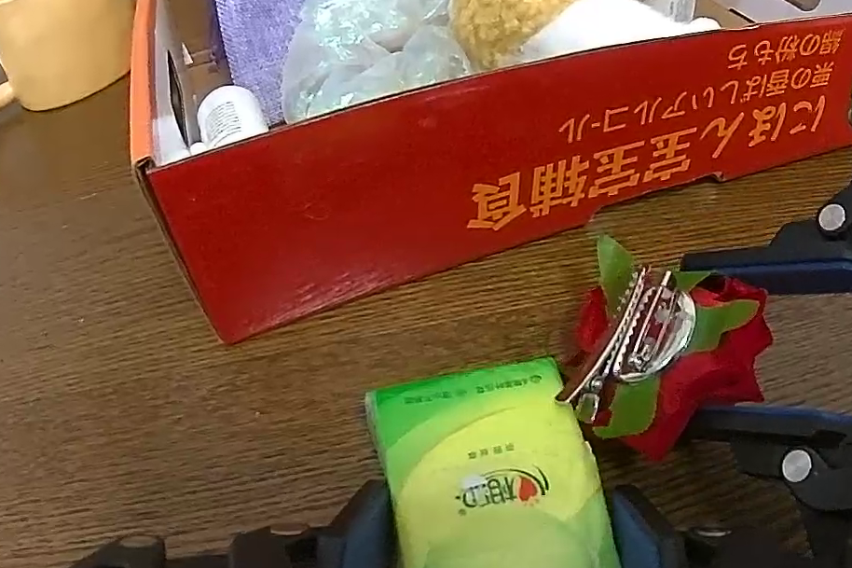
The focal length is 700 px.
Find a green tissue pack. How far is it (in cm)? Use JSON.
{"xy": [507, 554], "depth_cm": 13.7}
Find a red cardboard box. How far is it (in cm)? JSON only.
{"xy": [295, 221], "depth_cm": 18.6}
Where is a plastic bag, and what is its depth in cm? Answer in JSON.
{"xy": [372, 35], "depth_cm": 25.3}
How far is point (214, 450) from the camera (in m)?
0.185
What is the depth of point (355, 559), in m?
0.115
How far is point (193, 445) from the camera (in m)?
0.186
